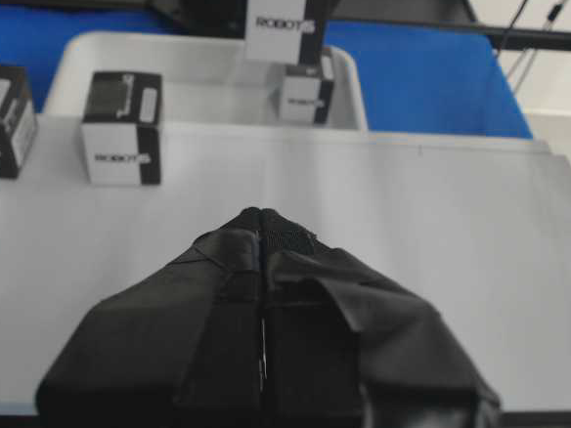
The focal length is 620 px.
### Is the spot at pixel (243,132) set back farther from the camera than the spot at pixel (40,276)? (Y/N)
Y.

### Could you work out the distance between the spot at pixel (542,122) and the spot at pixel (243,132)? (Unit: centimeters) Leave out the unit.
183.3

### Using depth, how far is the spot at pixel (40,276) from the spot at pixel (409,61)? (Unit: centimeters) Leave out the unit.
48.2

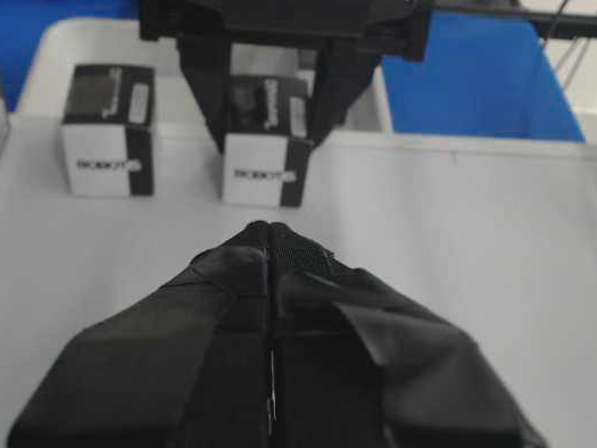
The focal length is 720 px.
### Is the spot at pixel (58,60) set back farther from the camera than the spot at pixel (291,158)? (Y/N)
Y.

### Could you work out the distance between the spot at pixel (394,116) and the spot at pixel (74,328)? (Unit: centimeters) Leave out the unit.
35.3

### Using depth, how far is the spot at pixel (291,158) from the spot at pixel (58,60)? (Unit: centimeters) Leave out the unit.
28.7

